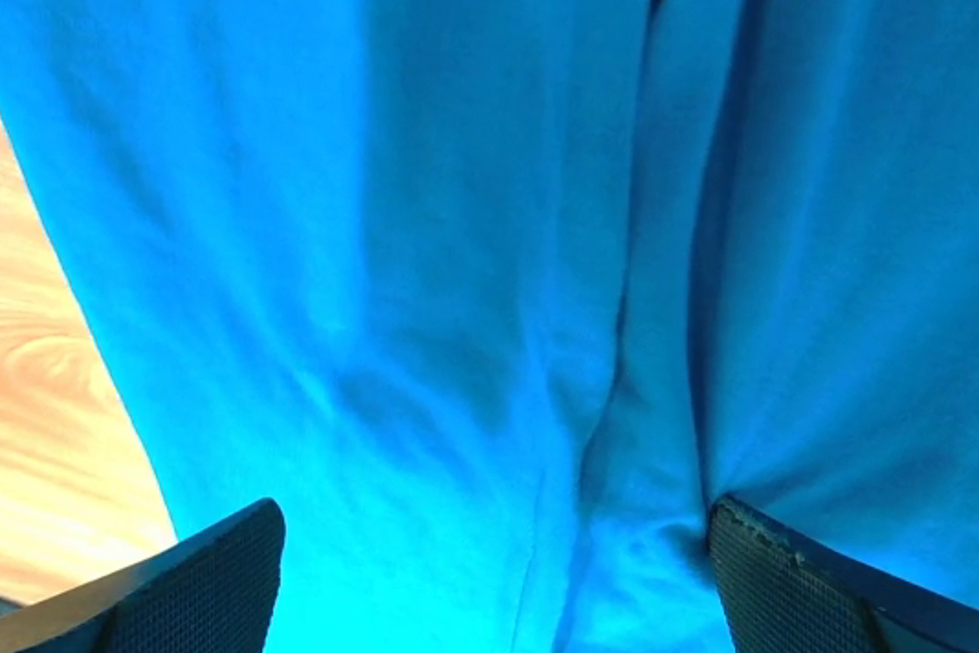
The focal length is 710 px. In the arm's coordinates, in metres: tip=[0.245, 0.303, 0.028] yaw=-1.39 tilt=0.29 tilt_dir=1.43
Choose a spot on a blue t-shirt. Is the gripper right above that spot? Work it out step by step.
Blue t-shirt: at (494, 274)
Where the gripper would land: (504, 492)
Error right in the image ≈ -0.002 m
Error up in the image ≈ 0.053 m
Image right, in the arm's axes = (cos(yaw), sin(yaw)) = (cos(-1.39), sin(-1.39)) = (0.180, -0.984)
Image up, in the arm's axes = (-sin(yaw), cos(yaw)) = (0.984, 0.180)
Move = error right × image right + error up × image up = -0.002 × (0.180, -0.984) + 0.053 × (0.984, 0.180) = (0.052, 0.012) m
Target = tip + move = (0.245, 0.303) + (0.052, 0.012) = (0.297, 0.315) m
Length of the move = √(0.052² + 0.012²) = 0.053 m
Lined up (within 0.02 m)? 0.053 ≥ 0.02, so no
